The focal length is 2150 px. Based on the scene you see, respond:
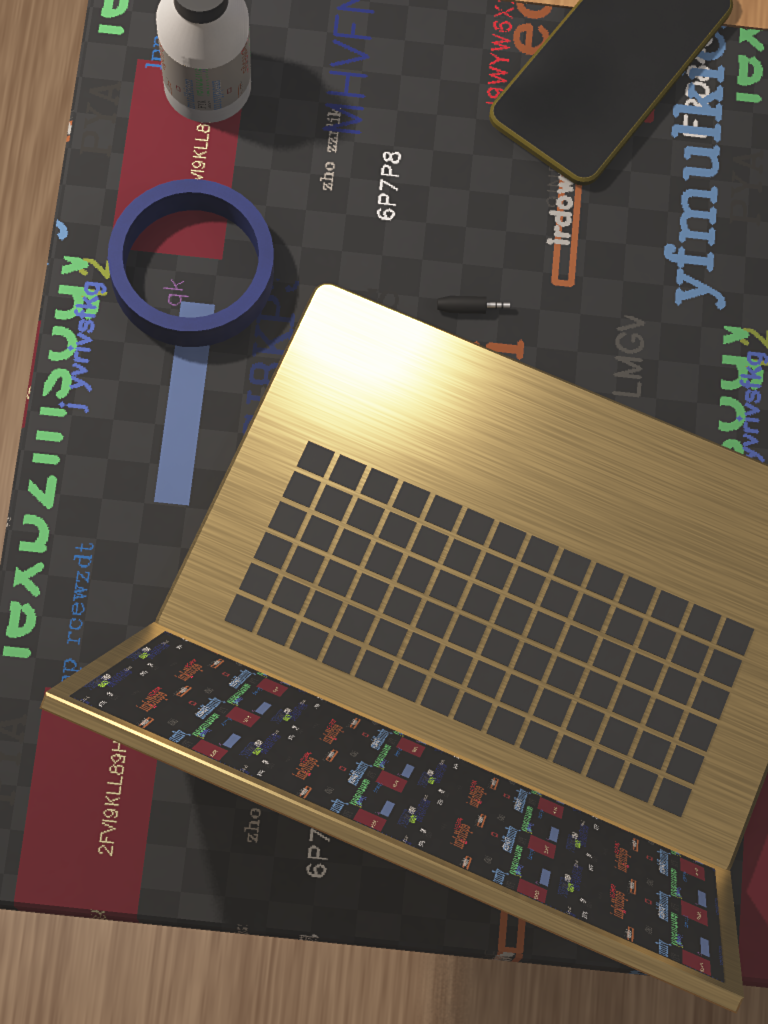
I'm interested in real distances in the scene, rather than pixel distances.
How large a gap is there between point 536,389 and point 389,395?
8.2cm

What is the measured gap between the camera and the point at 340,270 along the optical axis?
122.5 cm

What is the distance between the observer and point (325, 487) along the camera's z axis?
3.848 ft

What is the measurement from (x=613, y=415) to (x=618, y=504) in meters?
0.052

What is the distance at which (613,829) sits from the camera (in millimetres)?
1108

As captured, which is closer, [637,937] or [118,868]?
[637,937]

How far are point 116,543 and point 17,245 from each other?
1014mm

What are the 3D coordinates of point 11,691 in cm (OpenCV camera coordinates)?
(-19.9, 9.6, 114.6)

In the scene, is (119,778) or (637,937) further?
(119,778)

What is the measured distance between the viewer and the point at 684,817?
3.702ft

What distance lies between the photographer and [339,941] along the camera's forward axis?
1127 mm

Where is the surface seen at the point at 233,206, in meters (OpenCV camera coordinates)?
(-0.085, -0.172, 1.209)

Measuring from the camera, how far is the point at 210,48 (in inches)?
46.21

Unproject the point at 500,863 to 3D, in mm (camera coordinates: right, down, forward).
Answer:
(53, 159, 969)

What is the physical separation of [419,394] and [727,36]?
0.980ft

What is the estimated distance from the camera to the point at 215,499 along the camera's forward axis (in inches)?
46.06

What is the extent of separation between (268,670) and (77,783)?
11.7cm

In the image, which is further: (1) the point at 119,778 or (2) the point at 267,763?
(1) the point at 119,778

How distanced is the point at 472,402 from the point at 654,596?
0.482ft

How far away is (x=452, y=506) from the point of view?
117.2 cm

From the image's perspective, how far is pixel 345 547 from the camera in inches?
45.79
